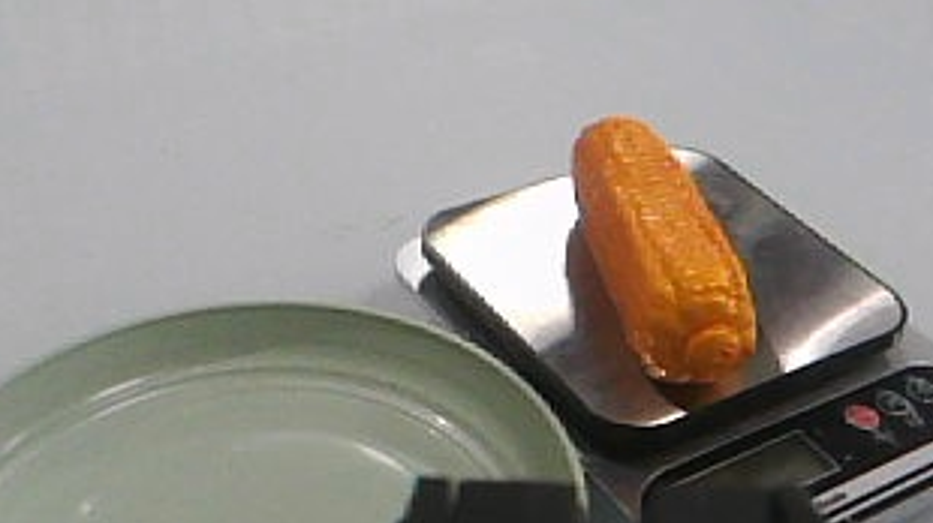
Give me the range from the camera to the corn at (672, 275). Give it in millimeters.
468 mm
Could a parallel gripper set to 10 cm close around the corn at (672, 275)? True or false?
true
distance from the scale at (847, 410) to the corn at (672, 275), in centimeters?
8.2 cm
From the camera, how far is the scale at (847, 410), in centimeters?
49.9 cm
